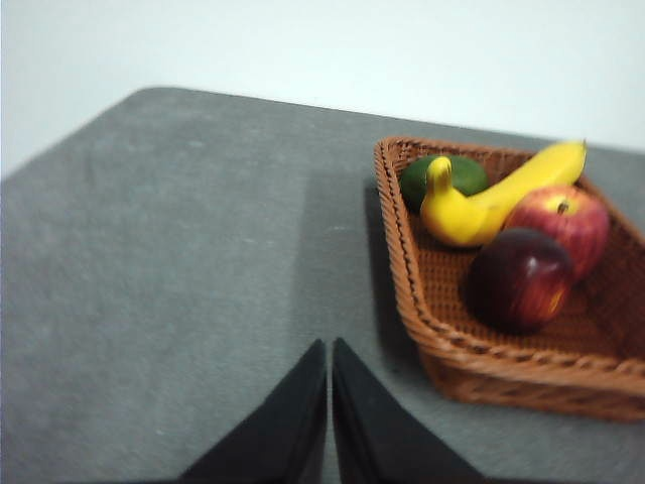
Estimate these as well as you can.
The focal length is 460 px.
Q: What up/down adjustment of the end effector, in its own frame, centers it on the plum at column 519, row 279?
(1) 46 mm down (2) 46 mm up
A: 1
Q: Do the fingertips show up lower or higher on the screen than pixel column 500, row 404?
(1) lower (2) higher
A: 2
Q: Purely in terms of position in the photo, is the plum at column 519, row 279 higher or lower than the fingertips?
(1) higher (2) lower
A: 1
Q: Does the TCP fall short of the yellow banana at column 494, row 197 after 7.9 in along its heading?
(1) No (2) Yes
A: 2
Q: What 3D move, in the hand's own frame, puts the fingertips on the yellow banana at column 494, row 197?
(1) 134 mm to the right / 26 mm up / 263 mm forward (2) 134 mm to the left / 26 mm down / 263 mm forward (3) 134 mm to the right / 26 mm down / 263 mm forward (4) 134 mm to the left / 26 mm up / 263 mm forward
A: 3
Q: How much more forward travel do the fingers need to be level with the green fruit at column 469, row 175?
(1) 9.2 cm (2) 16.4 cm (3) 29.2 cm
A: 3
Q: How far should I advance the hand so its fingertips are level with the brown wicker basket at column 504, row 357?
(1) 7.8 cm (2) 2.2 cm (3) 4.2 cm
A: 1
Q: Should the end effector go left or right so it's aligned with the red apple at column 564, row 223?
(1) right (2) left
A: 1
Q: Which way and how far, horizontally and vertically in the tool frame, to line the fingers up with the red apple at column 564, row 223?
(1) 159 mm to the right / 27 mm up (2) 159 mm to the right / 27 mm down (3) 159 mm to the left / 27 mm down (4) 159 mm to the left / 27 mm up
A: 2
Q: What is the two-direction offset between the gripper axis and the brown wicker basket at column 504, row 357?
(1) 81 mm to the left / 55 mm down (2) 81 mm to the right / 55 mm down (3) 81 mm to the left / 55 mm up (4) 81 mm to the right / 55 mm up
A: 2
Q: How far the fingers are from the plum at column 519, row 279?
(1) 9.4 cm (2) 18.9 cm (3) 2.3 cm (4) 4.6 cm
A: 2
